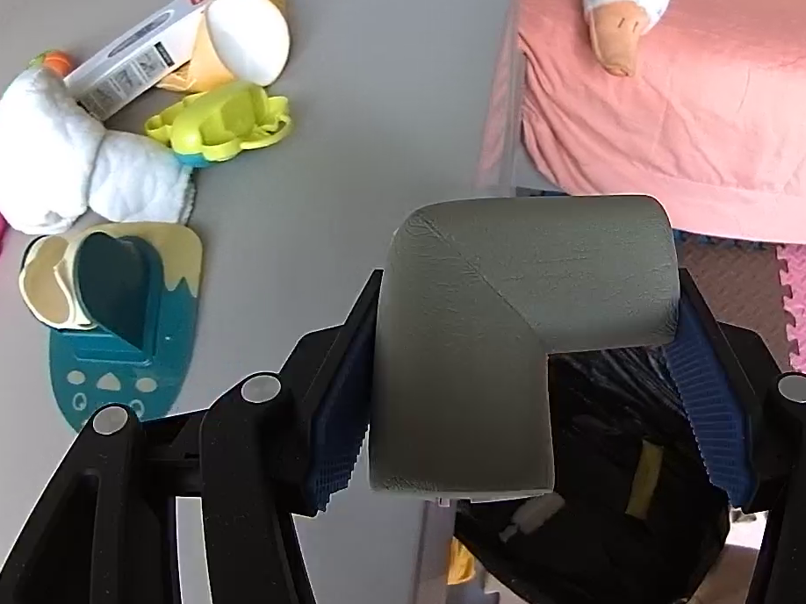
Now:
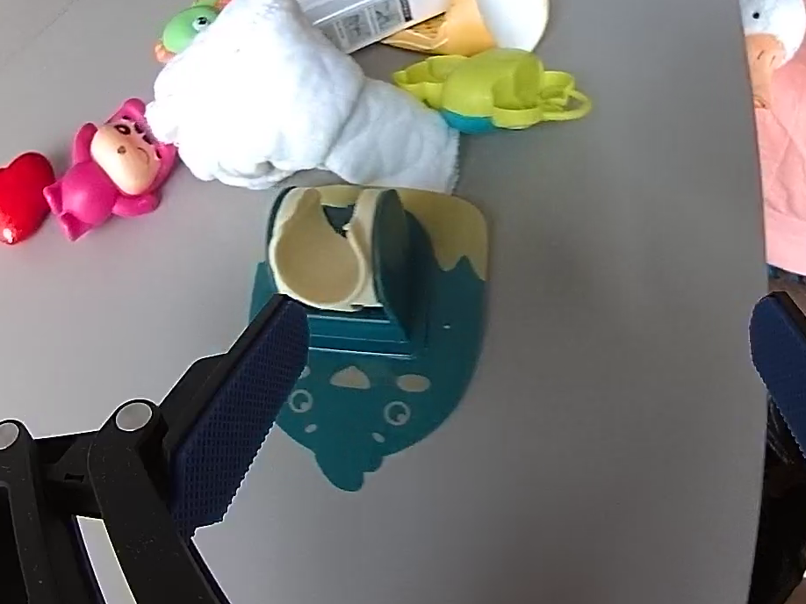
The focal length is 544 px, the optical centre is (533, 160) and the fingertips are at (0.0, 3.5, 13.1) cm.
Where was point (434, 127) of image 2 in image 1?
[165, 167]
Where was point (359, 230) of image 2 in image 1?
[64, 269]
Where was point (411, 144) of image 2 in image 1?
[146, 185]
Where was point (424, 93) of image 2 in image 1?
[165, 135]
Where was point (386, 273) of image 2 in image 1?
[95, 300]
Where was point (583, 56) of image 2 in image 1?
[329, 73]
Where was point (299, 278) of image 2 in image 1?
[45, 305]
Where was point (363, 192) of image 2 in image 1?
[73, 238]
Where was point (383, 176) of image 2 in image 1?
[131, 213]
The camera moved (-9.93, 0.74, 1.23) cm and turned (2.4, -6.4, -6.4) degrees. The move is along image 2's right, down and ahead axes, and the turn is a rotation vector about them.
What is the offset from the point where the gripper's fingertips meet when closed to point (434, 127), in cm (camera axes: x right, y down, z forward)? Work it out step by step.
Same point in image 1: (165, 167)
Lens distortion: too large to triangulate
Depth by eye ≈ 20.0 cm
Right of the camera = (x - centre x) * depth / focal length = (434 - 533) * 20.0 / 544 = -3.6 cm
Down from the camera = (y - centre y) * depth / focal length = (127 - 160) * 20.0 / 544 = -1.2 cm
Offset = (right, down, depth) - fingertips = (-3.6, -1.2, 20.0) - (0.0, 3.5, 13.1) = (-3.6, -4.7, 6.9) cm
If I closed now, would that point be between the fingertips? no
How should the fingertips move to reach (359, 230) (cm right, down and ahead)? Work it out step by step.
Same point in image 1: (64, 269)
Lens distortion: too large to triangulate
Depth by eye ≈ 12.8 cm
Right of the camera ≈ -4.3 cm
Down from the camera ≈ 1.7 cm
Offset = (right, down, depth) - fingertips = (-4.3, 1.7, 12.8) - (0.0, 3.5, 13.1) = (-4.3, -1.8, -0.3) cm
If I closed now, would that point be between the fingertips? maybe
